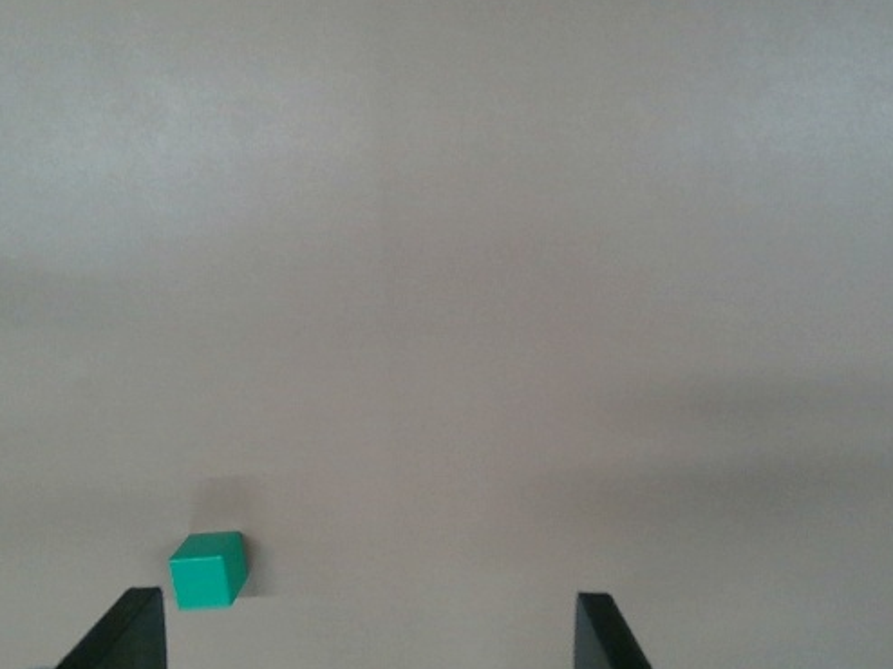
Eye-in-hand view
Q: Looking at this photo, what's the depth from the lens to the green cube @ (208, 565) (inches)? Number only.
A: 23.5
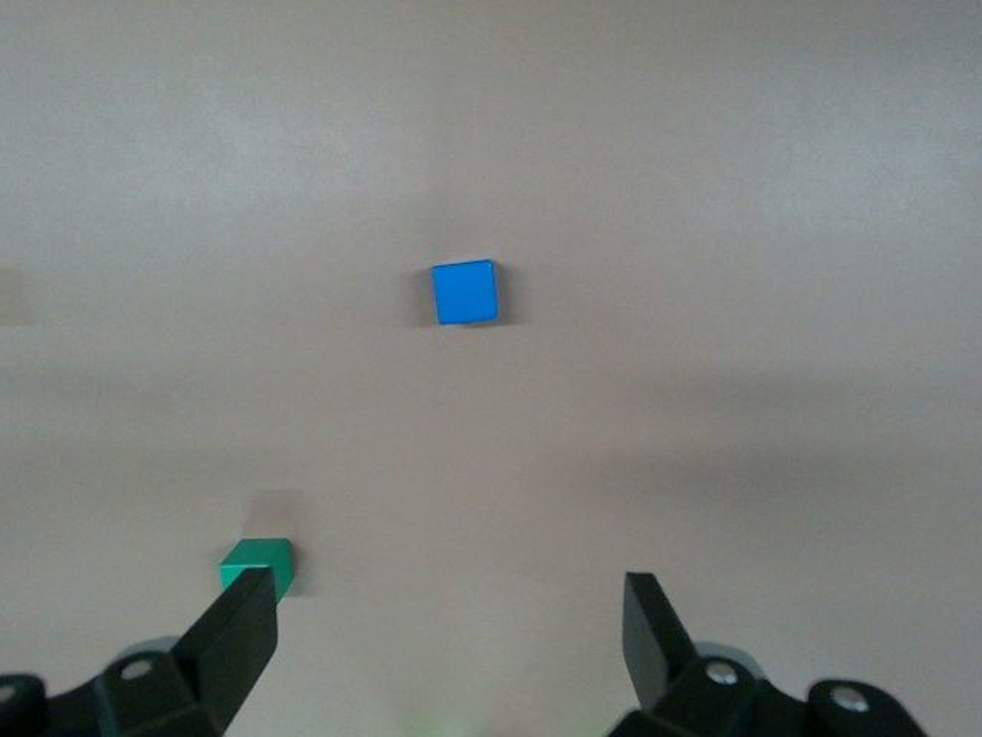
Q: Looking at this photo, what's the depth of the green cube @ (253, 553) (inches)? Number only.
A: 22.5
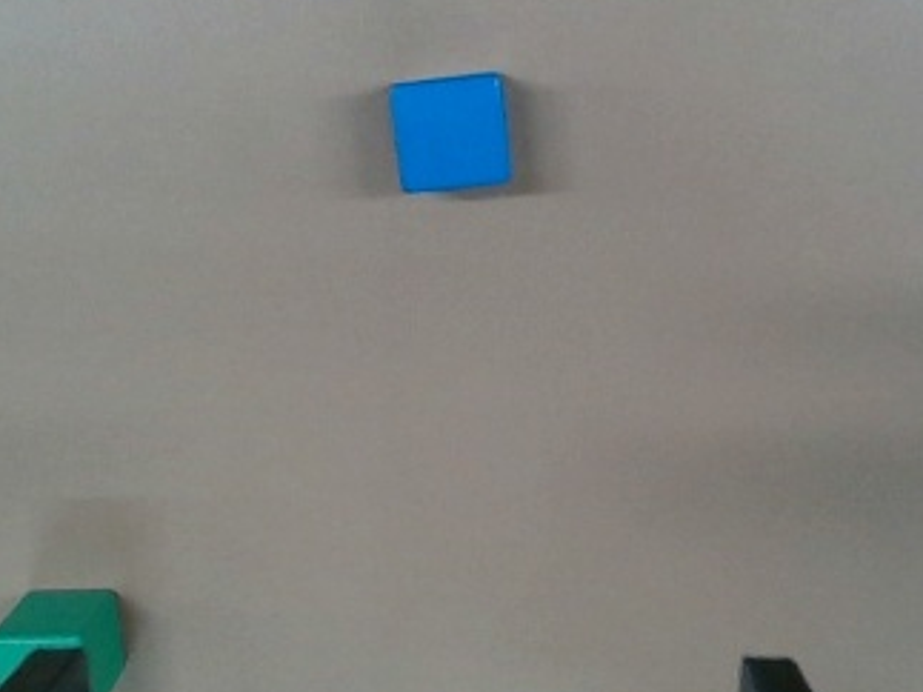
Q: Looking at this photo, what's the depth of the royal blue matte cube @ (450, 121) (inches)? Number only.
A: 19.4
